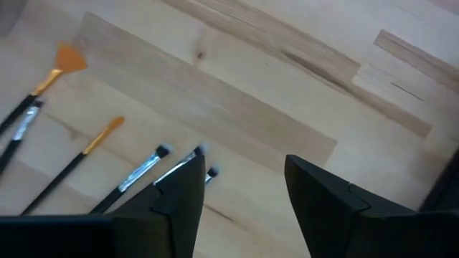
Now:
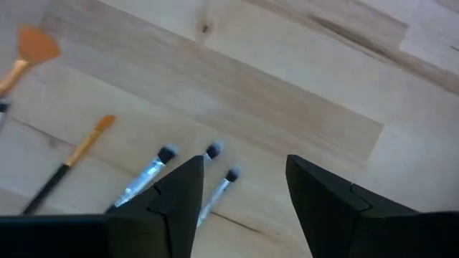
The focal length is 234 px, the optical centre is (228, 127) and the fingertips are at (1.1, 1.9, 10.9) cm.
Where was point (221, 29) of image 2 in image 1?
[213, 56]
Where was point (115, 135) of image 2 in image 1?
[123, 133]
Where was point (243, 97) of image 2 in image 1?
[226, 110]
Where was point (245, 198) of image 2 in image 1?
[224, 191]
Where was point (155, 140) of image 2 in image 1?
[154, 139]
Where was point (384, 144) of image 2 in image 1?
[338, 156]
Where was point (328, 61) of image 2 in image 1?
[295, 87]
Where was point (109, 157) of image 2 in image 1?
[117, 149]
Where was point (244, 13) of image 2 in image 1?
[232, 46]
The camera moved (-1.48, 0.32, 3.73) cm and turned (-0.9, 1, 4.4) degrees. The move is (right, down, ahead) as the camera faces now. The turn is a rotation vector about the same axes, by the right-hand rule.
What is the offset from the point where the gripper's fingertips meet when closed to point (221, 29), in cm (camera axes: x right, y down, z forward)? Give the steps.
Same point in image 1: (213, 56)
Lens distortion: small
With the camera's turn undone = (213, 56) rotated by (0.9, -1, -4.4) degrees = (203, 53)
Shift in y = 53 - 29 = 24 px
Pixels from centre = 53 - 127 = -74 px
Depth = (focal length * move down - pixels from centre * move ahead) / shift = (234 * 0.32 - (-74) * 3.73) / 24 = (74.88 - (-276.02)) / 24 = 350.9 / 24 = 14.6 cm
Right of the camera = (x - centre x) * depth / focal length = (221 - 228) * 14.6 / 234 = -0.4 cm
Down from the camera = (y - centre y) * depth / focal length = (29 - 127) * 14.6 / 234 = -6.1 cm
Offset = (right, down, depth) - fingertips = (-0.4, -6.1, 14.6) - (1.1, 1.9, 10.9) = (-1.5, -8.0, 3.7) cm
Between the fingers? no
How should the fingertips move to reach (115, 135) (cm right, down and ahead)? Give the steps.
Same point in image 1: (123, 133)
Lens distortion: small
With the camera's turn undone = (123, 133) rotated by (0.9, -1, -4.4) degrees = (119, 138)
Shift in x = 119 - 115 = 4 px, too small to triangulate
Estimated depth ≈ 14.6 cm
Right of the camera = (x - centre x) * depth / focal length = (115 - 228) * 14.6 / 234 = -7.1 cm
Down from the camera = (y - centre y) * depth / focal length = (135 - 127) * 14.6 / 234 = 0.5 cm
Offset = (right, down, depth) - fingertips = (-7.1, 0.5, 14.6) - (1.1, 1.9, 10.9) = (-8.2, -1.4, 3.7) cm
Between the fingers? no
